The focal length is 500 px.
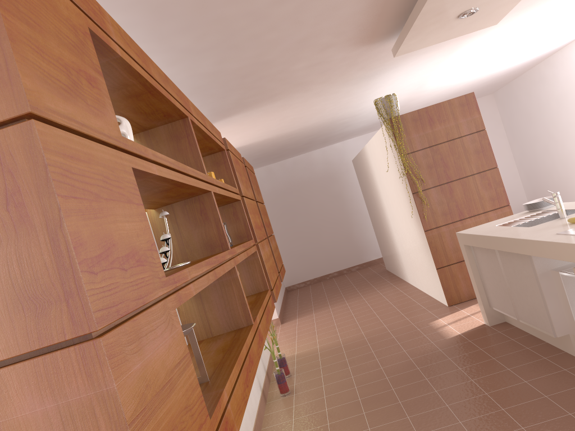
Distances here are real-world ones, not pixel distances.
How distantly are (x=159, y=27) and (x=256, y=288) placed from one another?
1.65 meters

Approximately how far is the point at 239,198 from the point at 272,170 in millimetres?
6701

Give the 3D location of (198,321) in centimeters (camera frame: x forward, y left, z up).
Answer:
(217, 39, -46)

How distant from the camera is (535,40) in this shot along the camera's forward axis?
19.6 ft

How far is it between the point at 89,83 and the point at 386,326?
176 inches

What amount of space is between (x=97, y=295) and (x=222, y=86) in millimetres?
3429

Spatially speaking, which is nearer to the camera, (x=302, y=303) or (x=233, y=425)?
(x=233, y=425)

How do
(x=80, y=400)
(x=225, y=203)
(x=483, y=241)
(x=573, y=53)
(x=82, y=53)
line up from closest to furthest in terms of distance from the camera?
1. (x=80, y=400)
2. (x=82, y=53)
3. (x=225, y=203)
4. (x=483, y=241)
5. (x=573, y=53)

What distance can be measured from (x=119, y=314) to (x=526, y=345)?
3311mm

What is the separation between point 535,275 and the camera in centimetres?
302

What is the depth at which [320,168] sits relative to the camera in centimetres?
979

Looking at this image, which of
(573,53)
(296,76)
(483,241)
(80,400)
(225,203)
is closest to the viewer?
(80,400)

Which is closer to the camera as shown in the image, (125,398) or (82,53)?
(125,398)

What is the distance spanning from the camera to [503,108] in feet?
31.1

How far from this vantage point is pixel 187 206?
217 centimetres

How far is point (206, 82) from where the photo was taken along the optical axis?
12.4 ft

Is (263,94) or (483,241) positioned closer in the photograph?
(483,241)

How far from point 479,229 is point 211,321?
2.57 meters

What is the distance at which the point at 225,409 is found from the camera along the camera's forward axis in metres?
1.31

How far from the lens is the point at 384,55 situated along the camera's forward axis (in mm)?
4562

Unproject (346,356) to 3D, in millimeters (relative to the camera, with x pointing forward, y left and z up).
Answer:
(4471, -532, -1263)

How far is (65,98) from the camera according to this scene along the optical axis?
88 cm

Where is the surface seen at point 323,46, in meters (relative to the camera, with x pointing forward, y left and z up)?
(3.78, -0.27, 1.28)
